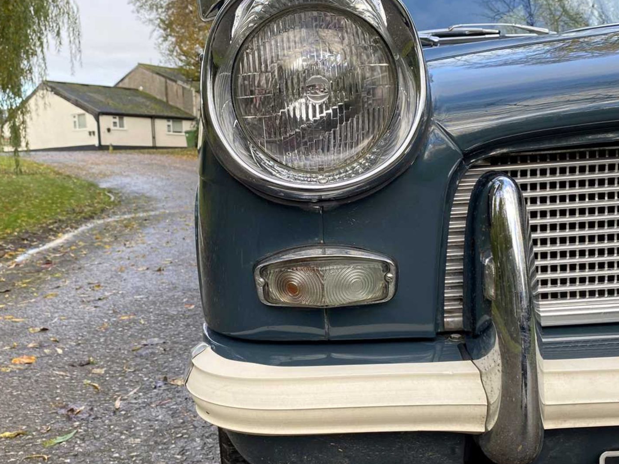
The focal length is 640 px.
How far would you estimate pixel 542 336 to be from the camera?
1.24 m

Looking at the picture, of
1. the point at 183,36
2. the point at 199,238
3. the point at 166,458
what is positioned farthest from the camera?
the point at 183,36

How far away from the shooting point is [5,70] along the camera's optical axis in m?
9.00

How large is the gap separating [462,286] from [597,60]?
0.56m

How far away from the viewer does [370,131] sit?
4.28 ft

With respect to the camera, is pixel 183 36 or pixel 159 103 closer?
pixel 183 36

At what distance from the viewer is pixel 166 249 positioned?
6.79m

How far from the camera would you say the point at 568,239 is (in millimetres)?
1370

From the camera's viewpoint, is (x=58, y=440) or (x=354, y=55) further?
(x=58, y=440)

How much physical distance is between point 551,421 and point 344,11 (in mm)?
881

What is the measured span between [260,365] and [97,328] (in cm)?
300

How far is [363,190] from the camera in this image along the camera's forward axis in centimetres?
128

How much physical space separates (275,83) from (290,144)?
0.12m

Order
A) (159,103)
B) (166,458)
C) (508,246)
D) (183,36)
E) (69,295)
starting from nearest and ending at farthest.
1. (508,246)
2. (166,458)
3. (69,295)
4. (183,36)
5. (159,103)

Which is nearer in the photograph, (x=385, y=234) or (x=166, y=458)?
(x=385, y=234)

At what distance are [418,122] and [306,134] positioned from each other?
224 millimetres

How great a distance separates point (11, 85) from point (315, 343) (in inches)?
361

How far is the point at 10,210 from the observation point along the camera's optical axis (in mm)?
9120

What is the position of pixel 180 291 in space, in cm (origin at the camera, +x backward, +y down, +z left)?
(-494, 46, 99)

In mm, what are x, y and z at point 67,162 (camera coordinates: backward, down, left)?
(-19989, -2121, 7442)

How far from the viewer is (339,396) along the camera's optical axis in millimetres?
1220

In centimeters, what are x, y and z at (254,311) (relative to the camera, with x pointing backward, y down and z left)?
(-134, 17, 12)

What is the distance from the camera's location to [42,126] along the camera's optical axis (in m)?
43.3
